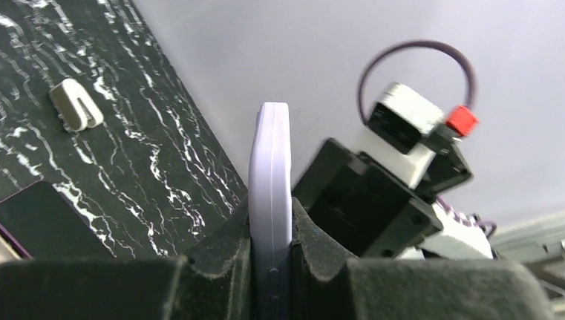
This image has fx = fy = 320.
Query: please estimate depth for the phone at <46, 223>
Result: 33.7 cm or so.
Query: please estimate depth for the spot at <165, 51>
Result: 70.2 cm or so.
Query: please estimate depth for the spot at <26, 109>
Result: 36.8 cm or so.
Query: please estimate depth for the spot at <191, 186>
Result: 60.2 cm or so.
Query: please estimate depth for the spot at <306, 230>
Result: 9.9 cm or so.
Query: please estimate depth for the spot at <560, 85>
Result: 62.8 cm or so.
